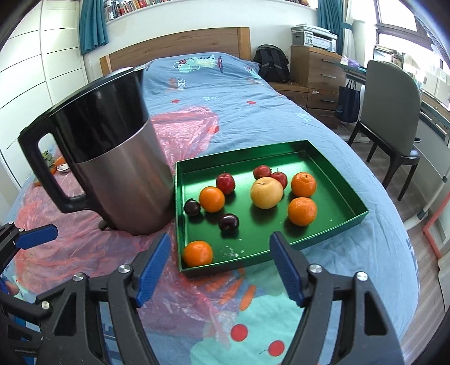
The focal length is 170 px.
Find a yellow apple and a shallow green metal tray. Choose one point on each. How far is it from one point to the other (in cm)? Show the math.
Yellow apple: pixel (266, 191), depth ≈ 24.8 cm
Shallow green metal tray: pixel (341, 209), depth ≈ 24.6 cm
Difference in the image plane ≈ 14.7 cm
Depth difference = 24.8 − 24.6 = 0.2 cm
Straight-line distance = √(difference in the image plane² + depth difference²) = √(14.7² + 0.2²) = 14.7 cm
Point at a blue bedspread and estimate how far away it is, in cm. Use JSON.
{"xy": [255, 116], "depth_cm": 53.9}
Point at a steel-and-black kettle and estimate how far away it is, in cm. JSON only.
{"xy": [102, 129], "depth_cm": 14.4}
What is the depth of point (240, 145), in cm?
40.4
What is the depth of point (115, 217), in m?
0.229
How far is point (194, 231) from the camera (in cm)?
25.6
